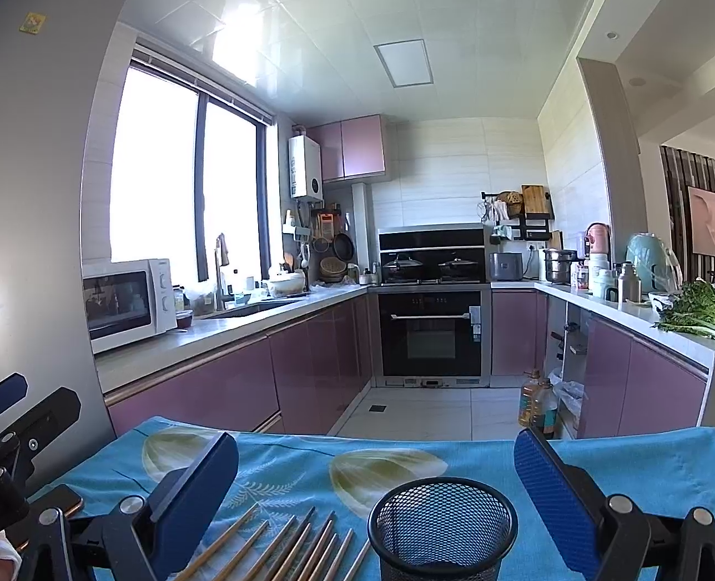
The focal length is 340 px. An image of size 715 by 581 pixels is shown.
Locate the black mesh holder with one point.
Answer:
(443,555)

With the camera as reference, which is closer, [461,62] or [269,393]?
[269,393]

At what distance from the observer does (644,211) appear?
1.344 meters

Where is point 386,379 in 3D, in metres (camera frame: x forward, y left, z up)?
(2.575, -0.221, -0.691)

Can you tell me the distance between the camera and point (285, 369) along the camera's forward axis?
135.4 centimetres

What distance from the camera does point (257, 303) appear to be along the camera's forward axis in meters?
1.879

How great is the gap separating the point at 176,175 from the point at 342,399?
1654 millimetres

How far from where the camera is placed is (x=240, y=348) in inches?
42.00

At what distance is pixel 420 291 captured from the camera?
2.447 metres

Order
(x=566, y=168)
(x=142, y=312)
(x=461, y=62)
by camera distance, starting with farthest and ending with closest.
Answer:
(x=566, y=168) → (x=461, y=62) → (x=142, y=312)

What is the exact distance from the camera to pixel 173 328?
110.1cm

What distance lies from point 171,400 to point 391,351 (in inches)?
76.93

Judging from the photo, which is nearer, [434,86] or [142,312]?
[142,312]

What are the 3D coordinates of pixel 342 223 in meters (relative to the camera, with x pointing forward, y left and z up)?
(3.075, 0.141, 0.609)

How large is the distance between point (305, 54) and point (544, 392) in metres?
2.374

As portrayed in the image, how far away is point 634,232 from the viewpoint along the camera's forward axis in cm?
137.7

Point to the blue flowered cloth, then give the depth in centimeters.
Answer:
[650,489], 21.3 centimeters

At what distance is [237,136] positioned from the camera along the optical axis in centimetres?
219.7

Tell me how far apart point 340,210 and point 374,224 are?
33.8 cm
